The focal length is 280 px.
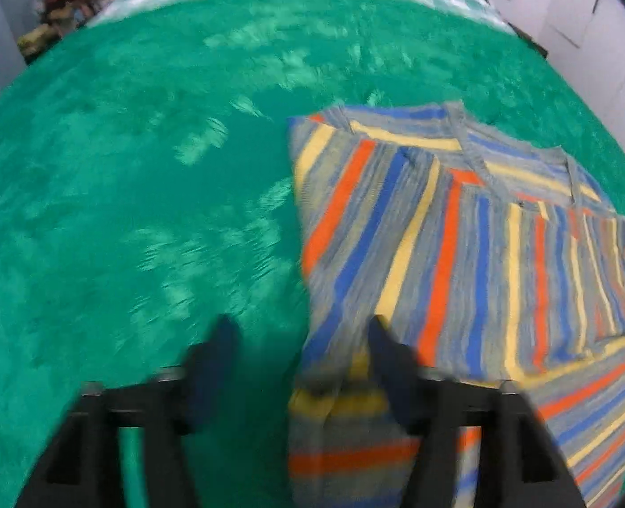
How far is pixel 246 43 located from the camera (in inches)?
10.10

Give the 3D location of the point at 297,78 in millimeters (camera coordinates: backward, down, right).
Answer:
(-216, -161, -12)

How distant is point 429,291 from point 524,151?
0.641 feet

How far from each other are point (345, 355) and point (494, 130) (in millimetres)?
239

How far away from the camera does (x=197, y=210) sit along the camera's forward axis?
0.151m

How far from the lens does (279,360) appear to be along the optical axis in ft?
0.389

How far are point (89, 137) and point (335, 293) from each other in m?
0.262

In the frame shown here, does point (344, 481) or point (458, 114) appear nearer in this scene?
point (344, 481)

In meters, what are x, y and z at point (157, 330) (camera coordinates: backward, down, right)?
(-0.120, 0.040, -0.078)

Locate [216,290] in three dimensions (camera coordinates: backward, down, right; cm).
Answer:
(-13.2, 1.8, -4.8)

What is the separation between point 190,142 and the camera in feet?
0.571

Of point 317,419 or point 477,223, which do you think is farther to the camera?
point 477,223

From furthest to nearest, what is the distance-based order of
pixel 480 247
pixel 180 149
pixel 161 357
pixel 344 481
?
pixel 180 149
pixel 480 247
pixel 161 357
pixel 344 481

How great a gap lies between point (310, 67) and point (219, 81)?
0.297ft

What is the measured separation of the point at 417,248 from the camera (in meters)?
0.136

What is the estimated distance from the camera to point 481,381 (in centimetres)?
11.0

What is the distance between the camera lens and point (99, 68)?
258 millimetres

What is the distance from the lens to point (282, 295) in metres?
0.133

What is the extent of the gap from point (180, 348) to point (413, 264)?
12.3 cm

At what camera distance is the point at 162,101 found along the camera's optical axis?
0.652 ft

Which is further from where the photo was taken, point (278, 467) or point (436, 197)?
point (436, 197)

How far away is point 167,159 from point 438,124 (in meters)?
0.208

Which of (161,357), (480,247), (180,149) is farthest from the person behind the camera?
(180,149)
